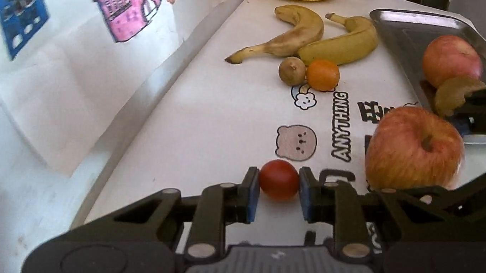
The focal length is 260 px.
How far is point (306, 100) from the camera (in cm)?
24.8
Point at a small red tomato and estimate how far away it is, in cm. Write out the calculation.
Location: (278, 179)
Edges: (279, 159), (279, 201)
Size in the image = 201 - 159 = 42 px
Physical size ≈ 2.5 cm
Distance = focal length × physical size / size in the image = 260 × 2.5 / 42 = 15.5 cm
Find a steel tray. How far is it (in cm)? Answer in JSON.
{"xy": [412, 34], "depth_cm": 36.5}
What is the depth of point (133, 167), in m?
0.179
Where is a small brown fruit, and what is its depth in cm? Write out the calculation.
Location: (293, 71)
Edges: (292, 56), (292, 86)
Size in the image = 86 - 56 = 30 px
Physical size ≈ 2.8 cm
Distance = focal length × physical size / size in the image = 260 × 2.8 / 30 = 24.3 cm
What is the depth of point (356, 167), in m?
0.187
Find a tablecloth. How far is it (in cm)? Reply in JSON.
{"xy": [213, 120], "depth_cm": 22.4}
